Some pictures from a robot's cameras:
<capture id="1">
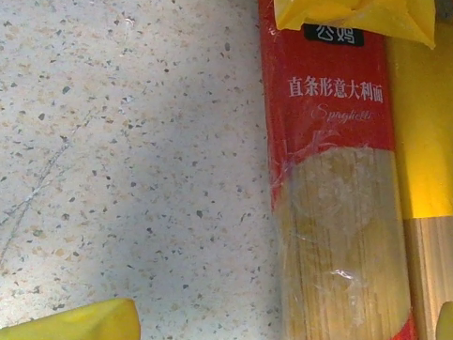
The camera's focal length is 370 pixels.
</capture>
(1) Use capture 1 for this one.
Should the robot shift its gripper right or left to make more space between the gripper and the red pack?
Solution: left
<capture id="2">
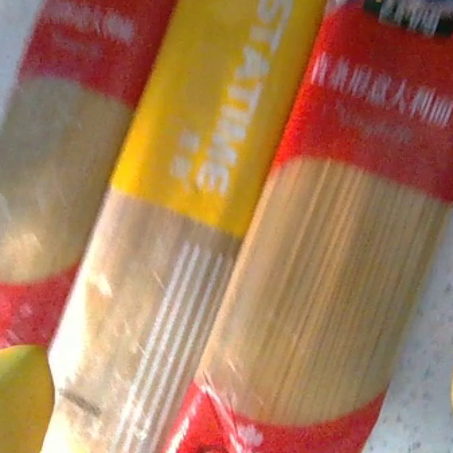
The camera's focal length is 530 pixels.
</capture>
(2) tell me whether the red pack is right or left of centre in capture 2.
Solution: left
